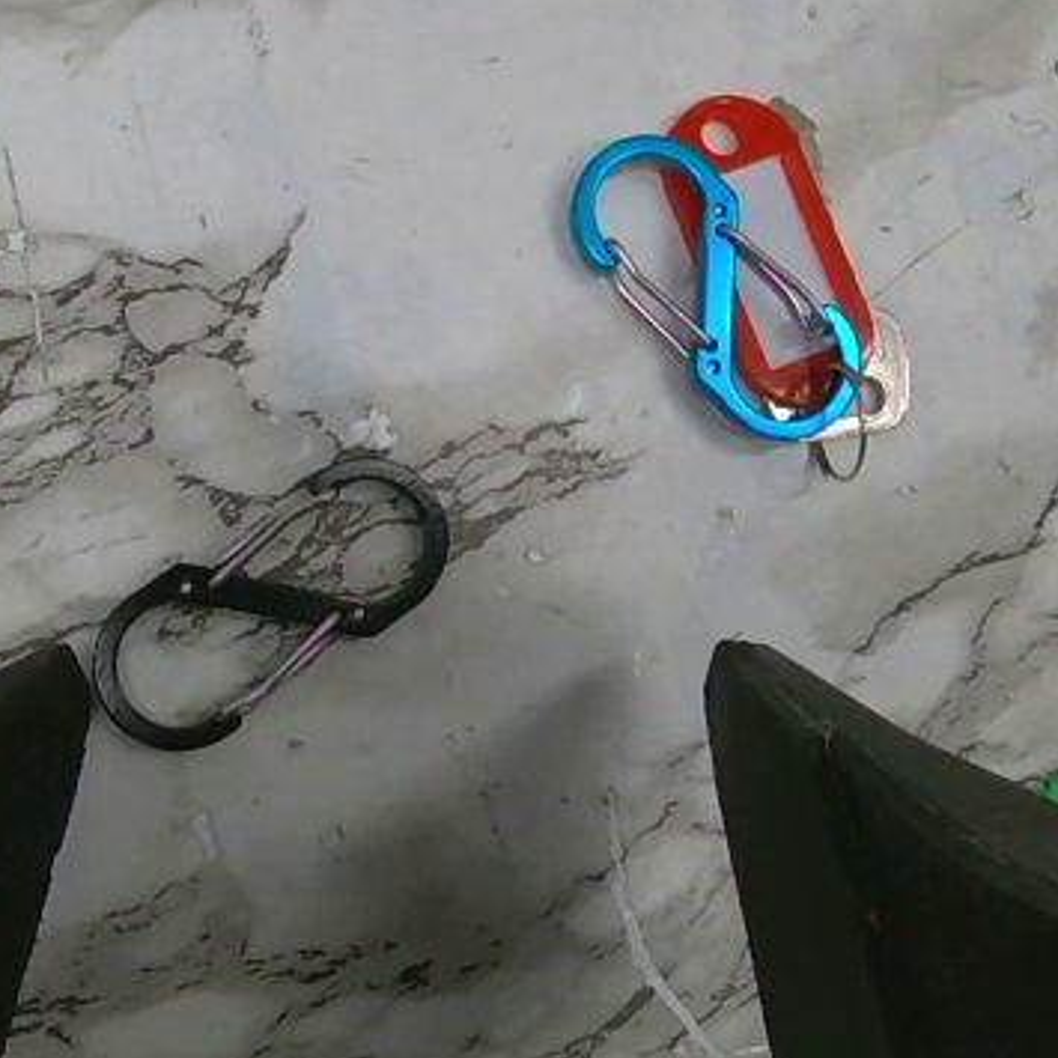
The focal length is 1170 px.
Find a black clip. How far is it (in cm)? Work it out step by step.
Pixel: (207, 585)
Endpoints: (109, 712), (430, 495)
Apparent span = sqrt((430 - 109)^2 + (712 - 495)^2) = 387 px
True span: about 5.2 cm
Depth = focal length * true span / apparent span = 1170 * 5.2 / 387 = 15.7 cm
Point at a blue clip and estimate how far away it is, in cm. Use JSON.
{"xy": [710, 338], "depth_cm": 16.7}
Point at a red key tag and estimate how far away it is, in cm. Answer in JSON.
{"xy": [728, 129], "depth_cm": 17.6}
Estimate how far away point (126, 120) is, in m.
0.159
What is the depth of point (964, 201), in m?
0.186
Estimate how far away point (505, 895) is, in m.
0.163
